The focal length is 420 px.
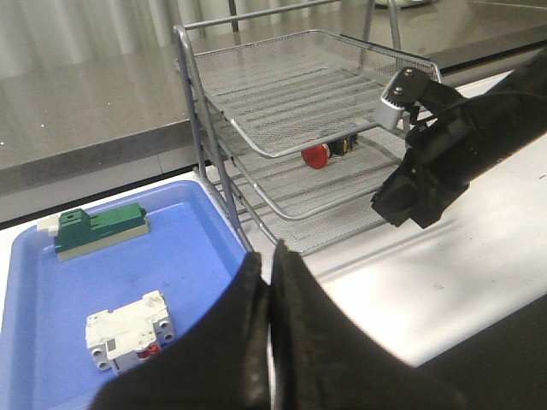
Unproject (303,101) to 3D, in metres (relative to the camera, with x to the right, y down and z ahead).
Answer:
(0.038, -0.110, 0.544)

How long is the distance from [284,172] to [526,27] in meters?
0.695

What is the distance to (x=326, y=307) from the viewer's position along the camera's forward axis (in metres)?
0.085

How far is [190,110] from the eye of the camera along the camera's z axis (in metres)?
0.596

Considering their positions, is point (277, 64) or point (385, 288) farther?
point (277, 64)

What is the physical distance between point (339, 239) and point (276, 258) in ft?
1.199

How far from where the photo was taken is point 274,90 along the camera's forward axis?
1.943 ft

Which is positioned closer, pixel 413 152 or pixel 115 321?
pixel 413 152

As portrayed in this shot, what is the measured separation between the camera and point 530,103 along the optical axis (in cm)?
30.4

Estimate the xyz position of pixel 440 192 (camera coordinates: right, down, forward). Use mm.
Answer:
(144, 6, 366)

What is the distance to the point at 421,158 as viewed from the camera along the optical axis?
372 millimetres

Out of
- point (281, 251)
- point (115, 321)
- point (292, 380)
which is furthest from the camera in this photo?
point (115, 321)

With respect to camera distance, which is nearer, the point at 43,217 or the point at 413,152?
the point at 413,152

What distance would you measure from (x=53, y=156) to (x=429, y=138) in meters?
0.539

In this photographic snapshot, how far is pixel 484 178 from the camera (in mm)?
618

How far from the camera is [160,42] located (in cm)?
123.8

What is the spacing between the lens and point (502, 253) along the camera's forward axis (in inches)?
19.02

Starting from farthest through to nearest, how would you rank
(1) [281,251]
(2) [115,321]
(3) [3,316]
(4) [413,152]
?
(3) [3,316], (2) [115,321], (4) [413,152], (1) [281,251]

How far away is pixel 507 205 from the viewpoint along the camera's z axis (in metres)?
0.558

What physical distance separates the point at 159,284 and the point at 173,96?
427mm

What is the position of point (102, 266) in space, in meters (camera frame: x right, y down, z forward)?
(-0.221, 0.103, 0.541)

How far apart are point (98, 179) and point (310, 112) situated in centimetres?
38.4

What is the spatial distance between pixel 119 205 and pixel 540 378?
541 millimetres
